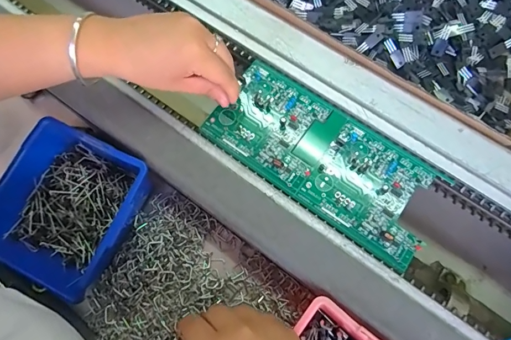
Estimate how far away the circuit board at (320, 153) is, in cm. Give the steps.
Edge pixels: (215, 109), (418, 248)
True size ≈ 22.6 cm
Apparent size = sqrt((418 - 215)^2 + (248 - 109)^2) = 246 px
Focal length ≈ 360 px
Depth = focal length * true size / apparent size = 360 * 22.6 / 246 = 33.1 cm
